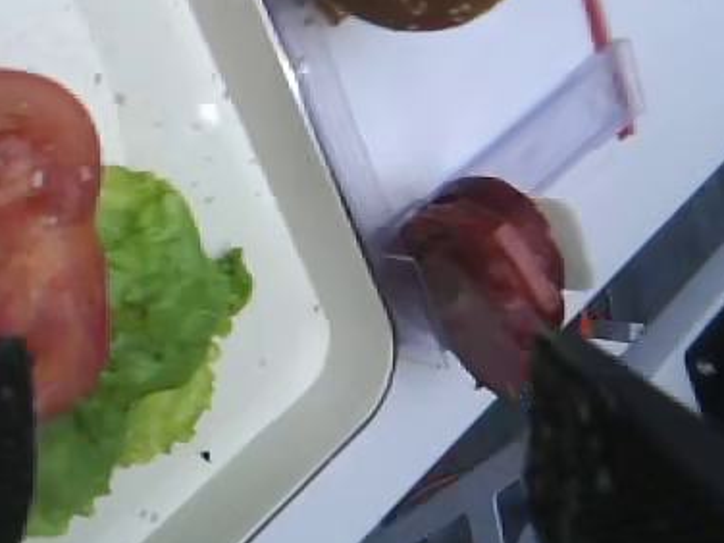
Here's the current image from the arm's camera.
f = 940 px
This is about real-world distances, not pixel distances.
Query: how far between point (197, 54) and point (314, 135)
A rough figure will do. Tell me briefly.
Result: Best guess: 0.05 m.
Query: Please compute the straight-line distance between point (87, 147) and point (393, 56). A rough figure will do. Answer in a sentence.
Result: They're about 0.14 m apart.
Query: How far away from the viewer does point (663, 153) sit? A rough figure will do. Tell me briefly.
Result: Estimated at 0.48 m.
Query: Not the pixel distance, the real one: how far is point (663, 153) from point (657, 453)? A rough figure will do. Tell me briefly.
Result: Close to 0.41 m.
